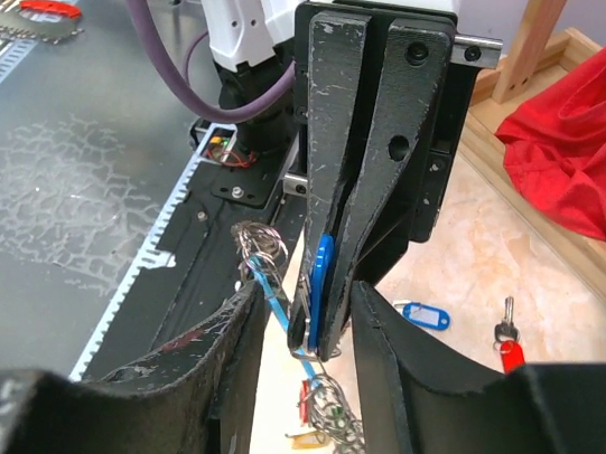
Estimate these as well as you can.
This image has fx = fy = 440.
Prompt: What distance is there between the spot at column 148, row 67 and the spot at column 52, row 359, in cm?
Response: 43.0 centimeters

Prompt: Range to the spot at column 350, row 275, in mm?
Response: 159 millimeters

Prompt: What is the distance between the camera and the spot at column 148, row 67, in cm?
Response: 66.3 centimeters

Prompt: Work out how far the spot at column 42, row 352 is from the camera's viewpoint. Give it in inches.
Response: 17.8 inches

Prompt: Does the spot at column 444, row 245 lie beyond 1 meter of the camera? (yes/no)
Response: no

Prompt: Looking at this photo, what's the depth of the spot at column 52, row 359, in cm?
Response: 44.8 centimeters

